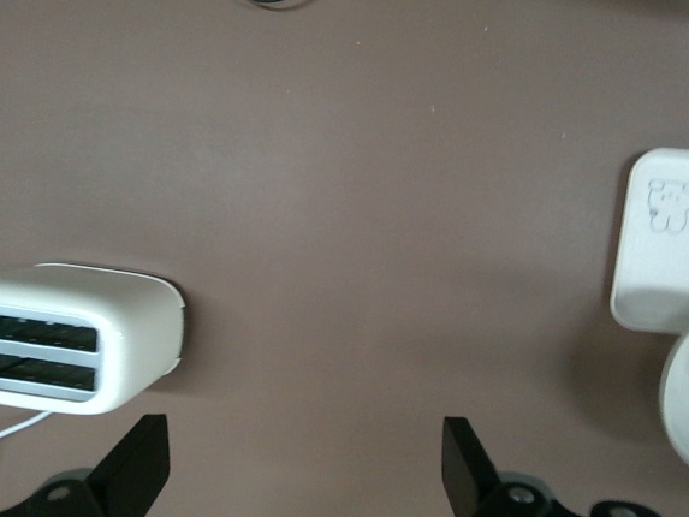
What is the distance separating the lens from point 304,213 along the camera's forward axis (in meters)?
0.60

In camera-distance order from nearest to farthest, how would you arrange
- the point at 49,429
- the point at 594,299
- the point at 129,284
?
1. the point at 129,284
2. the point at 594,299
3. the point at 49,429

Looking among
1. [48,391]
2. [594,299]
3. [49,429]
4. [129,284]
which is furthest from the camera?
[49,429]

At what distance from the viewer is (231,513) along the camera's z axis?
25.22 inches

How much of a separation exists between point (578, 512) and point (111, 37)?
2.877 ft

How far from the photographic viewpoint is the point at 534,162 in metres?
0.59

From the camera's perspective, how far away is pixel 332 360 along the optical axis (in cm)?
61.7

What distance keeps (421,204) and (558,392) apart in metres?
0.30

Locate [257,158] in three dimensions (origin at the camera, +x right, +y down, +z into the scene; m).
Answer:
(-0.111, -0.128, 0.598)

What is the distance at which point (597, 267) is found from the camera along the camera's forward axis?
0.59m

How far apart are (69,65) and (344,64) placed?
358mm

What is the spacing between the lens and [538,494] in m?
0.10

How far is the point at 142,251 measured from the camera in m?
0.61

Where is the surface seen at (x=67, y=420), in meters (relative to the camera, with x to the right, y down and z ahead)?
(-0.391, 0.229, 0.640)

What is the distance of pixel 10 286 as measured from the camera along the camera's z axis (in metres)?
0.47

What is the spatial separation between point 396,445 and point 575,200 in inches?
15.48

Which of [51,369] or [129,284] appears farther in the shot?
[129,284]

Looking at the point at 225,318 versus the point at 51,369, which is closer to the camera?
the point at 51,369

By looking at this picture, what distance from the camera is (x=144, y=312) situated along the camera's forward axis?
50.9 cm

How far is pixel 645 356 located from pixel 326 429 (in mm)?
425

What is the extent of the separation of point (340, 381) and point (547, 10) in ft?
1.74

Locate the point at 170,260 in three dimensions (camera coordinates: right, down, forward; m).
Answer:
(-0.232, 0.003, 0.614)

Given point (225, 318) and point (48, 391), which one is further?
point (225, 318)
